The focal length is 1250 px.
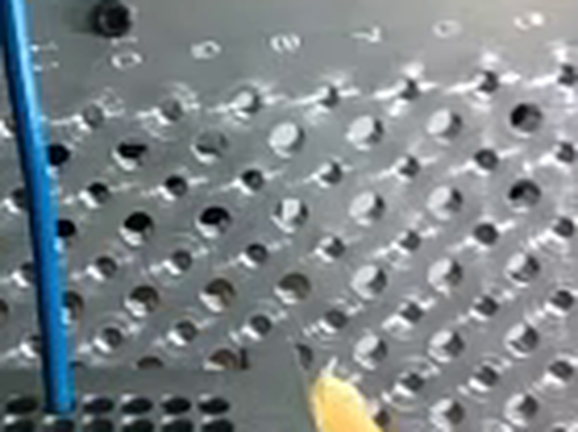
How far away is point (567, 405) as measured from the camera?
35.9cm

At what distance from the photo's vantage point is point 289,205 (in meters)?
0.335

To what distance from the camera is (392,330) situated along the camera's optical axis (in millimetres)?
344

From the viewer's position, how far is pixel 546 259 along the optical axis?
34.6 centimetres

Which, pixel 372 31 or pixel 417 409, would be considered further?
pixel 417 409

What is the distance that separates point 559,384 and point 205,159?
0.381 ft

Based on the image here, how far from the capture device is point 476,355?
0.350 metres

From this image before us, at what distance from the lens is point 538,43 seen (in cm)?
33.0

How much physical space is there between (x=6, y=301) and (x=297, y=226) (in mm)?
79

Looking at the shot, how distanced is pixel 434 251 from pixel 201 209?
6.3 centimetres

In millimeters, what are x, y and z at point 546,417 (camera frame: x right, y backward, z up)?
(69, -359, -55)

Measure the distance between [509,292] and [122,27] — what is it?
0.126 metres

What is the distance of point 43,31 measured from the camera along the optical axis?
0.306 metres

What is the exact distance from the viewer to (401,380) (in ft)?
1.142

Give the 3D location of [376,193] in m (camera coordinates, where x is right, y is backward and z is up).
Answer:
(0.022, -0.333, 0.006)

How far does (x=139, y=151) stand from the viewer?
32.3 centimetres

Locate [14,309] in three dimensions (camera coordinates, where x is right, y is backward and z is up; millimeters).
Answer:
(-72, -322, -25)

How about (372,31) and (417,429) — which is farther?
(417,429)
